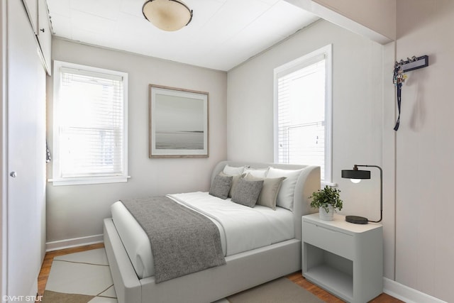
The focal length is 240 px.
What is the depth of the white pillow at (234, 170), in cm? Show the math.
Edges: (222, 169), (243, 172)
Physical size ≈ 32.2 cm
Apparent size = √((243 − 222)² + (172 − 169)²) = 21 px
Depth = focal length × physical size ÷ apparent size = 240 × 32.2 ÷ 21 = 368.0 cm
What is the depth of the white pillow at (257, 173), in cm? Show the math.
Edges: (243, 172), (267, 172)
Physical size ≈ 31.4 cm
Apparent size = 267 − 243 = 24 px
Depth = focal length × physical size ÷ apparent size = 240 × 31.4 ÷ 24 = 314.0 cm
